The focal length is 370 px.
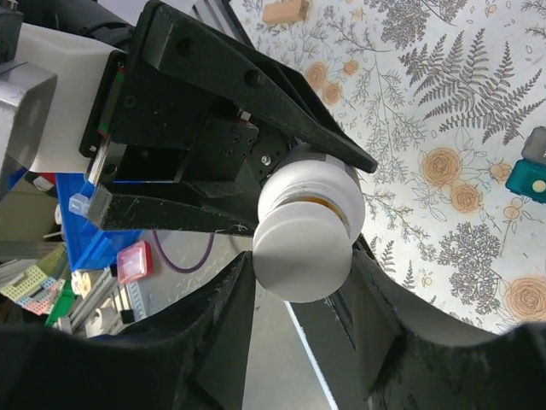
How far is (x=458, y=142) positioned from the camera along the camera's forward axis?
353mm

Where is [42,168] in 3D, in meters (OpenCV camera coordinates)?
(-0.098, -0.015, 0.165)

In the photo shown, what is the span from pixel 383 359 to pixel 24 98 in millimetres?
124

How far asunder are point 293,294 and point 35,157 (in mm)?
120

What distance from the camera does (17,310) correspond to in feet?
7.887

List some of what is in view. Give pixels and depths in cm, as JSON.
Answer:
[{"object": "small teal case", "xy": [543, 181], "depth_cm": 28.1}]

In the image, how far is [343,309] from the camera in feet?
1.393

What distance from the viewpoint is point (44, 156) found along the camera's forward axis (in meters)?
0.162

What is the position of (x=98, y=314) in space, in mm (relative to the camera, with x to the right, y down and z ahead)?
(-390, 247, 857)

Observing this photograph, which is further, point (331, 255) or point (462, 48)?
point (462, 48)

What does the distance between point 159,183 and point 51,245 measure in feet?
7.976

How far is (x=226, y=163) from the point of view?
9.20 inches

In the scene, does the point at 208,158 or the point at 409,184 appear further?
the point at 409,184

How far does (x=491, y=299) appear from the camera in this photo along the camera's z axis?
0.319 metres

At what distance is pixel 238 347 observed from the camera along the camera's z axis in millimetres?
98

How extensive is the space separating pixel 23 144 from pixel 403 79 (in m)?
0.372

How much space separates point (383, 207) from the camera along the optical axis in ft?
1.325

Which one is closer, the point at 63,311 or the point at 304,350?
the point at 304,350
